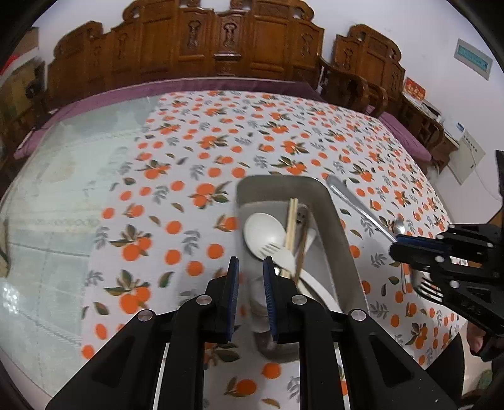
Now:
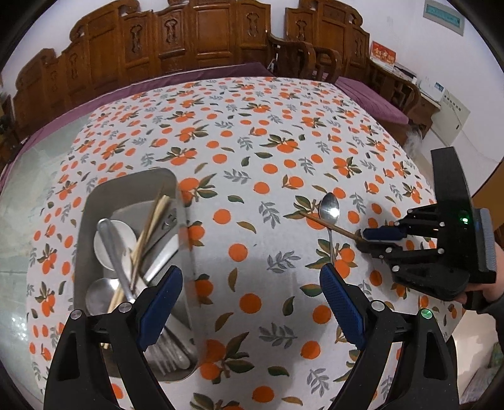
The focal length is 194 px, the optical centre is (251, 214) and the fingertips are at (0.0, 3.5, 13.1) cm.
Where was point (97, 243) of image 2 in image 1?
[248, 231]
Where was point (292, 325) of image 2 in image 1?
[386, 302]
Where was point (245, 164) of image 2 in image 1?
[344, 185]
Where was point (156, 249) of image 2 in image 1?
[302, 242]
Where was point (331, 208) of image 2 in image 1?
[401, 227]
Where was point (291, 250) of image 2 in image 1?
[381, 253]
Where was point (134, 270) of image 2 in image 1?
[294, 258]
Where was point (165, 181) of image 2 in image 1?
[311, 189]
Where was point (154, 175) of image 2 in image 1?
[300, 181]
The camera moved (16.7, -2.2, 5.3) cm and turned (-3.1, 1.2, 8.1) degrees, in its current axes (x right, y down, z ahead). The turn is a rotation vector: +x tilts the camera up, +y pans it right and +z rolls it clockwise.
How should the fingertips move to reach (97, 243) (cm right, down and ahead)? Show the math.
In image 1: (248, 231)
Lens distortion: too large to triangulate
Depth ≈ 16.6 cm
Right of the camera ≈ -17.4 cm
Down from the camera ≈ 3.2 cm
Offset = (right, down, depth) − fingertips = (-17.4, 3.2, 16.6) − (0.0, 3.5, 13.1) = (-17.4, -0.3, 3.5) cm
Between the fingers? no
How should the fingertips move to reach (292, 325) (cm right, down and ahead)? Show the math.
In image 1: (386, 302)
Lens distortion: too large to triangulate
Depth ≈ 16.9 cm
Right of the camera ≈ 4.0 cm
Down from the camera ≈ 11.0 cm
Offset = (right, down, depth) − fingertips = (4.0, 11.0, 16.9) − (0.0, 3.5, 13.1) = (4.0, 7.5, 3.8) cm
Between the fingers? no
